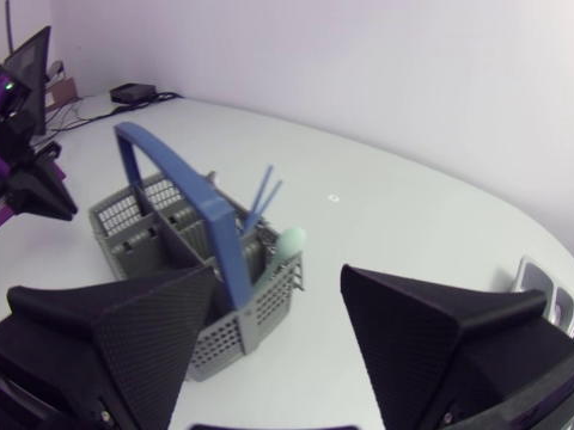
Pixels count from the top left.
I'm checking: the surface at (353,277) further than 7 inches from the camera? No
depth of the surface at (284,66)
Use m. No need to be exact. 0.68 metres
